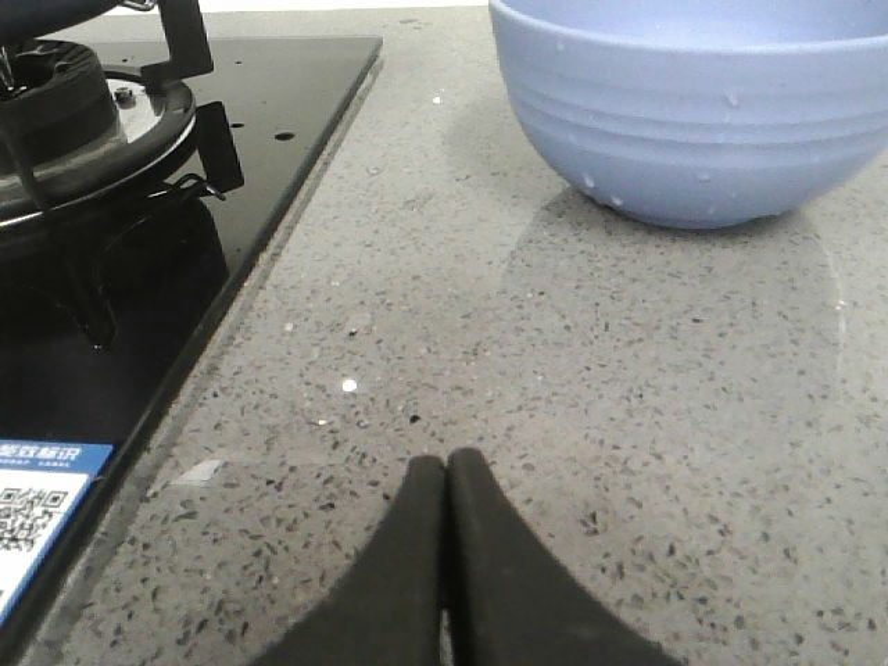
For the fingertips to be even with the light-blue bowl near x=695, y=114, the arm must advance 0.089 m.
Seen from the wrist camera, the light-blue bowl sits off the gripper axis vertically, at 0.058 m up.
Relative to the gripper, the light-blue bowl is on the right.
